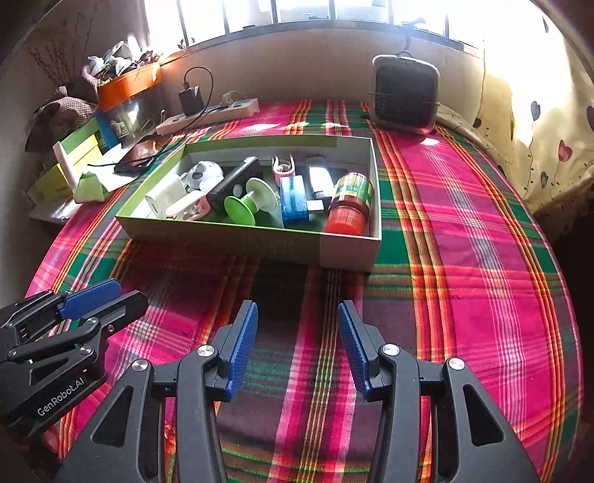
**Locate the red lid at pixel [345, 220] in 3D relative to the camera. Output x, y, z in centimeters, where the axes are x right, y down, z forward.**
(3.4, -1.9, 15.1)

